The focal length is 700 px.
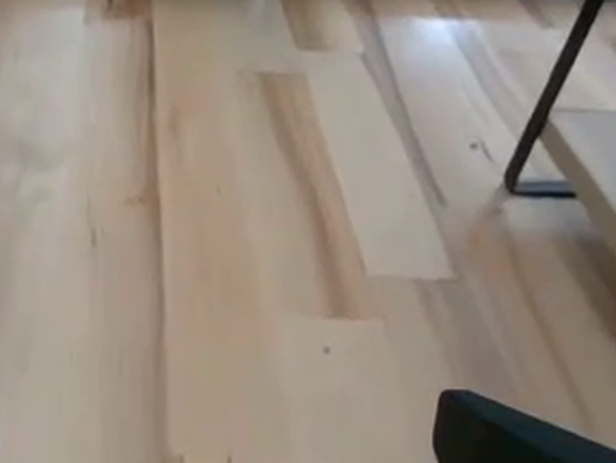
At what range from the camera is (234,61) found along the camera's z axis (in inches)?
17.86

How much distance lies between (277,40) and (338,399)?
28.6 cm

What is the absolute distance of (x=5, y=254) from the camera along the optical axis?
294 millimetres

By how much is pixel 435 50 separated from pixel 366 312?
257 mm

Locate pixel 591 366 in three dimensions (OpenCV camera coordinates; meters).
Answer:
(0.115, 0.057, 0.317)

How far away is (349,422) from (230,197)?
135mm

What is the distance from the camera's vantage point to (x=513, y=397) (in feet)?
0.970

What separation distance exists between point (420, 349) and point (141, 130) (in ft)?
0.620

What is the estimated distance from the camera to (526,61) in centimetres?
52.0

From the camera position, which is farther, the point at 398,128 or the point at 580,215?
the point at 398,128

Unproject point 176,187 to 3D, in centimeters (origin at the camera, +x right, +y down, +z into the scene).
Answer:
(-6.7, -2.2, 35.1)

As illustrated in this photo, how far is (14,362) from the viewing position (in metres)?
0.253

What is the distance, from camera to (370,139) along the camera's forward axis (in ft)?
1.364

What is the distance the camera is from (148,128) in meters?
0.384

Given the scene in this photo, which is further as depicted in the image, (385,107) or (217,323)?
(385,107)

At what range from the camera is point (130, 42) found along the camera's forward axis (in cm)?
45.0

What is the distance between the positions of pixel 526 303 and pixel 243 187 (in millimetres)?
143

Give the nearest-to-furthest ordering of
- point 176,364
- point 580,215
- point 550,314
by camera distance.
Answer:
1. point 176,364
2. point 550,314
3. point 580,215

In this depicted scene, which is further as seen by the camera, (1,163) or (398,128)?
(398,128)

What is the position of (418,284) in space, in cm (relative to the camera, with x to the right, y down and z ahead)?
(4.8, 2.5, 33.3)

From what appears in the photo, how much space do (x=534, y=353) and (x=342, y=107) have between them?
18.9 cm

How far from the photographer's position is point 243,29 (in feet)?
1.598

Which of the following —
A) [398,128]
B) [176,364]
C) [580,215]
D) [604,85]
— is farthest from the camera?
[604,85]
